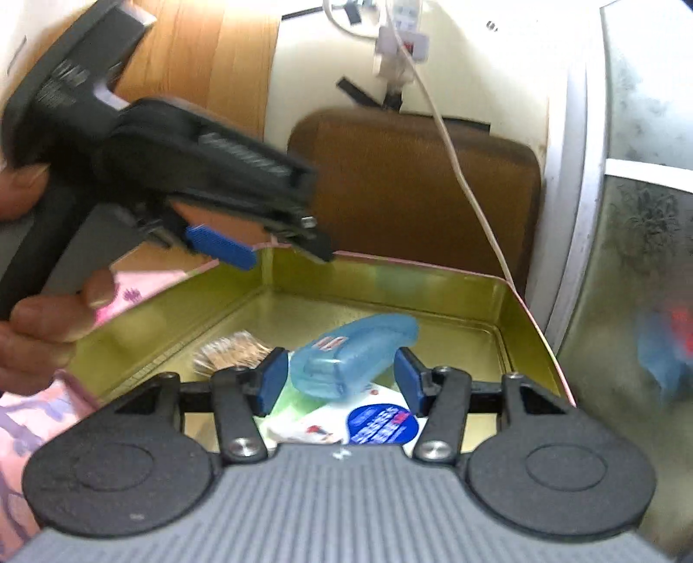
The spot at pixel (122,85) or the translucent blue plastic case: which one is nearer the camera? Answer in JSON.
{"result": "translucent blue plastic case"}
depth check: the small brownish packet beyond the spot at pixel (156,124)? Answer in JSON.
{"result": true}
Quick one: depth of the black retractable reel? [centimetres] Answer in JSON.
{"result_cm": null}
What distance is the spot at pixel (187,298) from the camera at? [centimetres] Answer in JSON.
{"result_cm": 27.7}
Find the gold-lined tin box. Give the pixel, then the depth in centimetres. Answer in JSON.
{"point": [390, 282], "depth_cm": 38.2}
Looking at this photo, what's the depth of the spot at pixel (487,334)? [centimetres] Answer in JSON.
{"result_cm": 34.3}
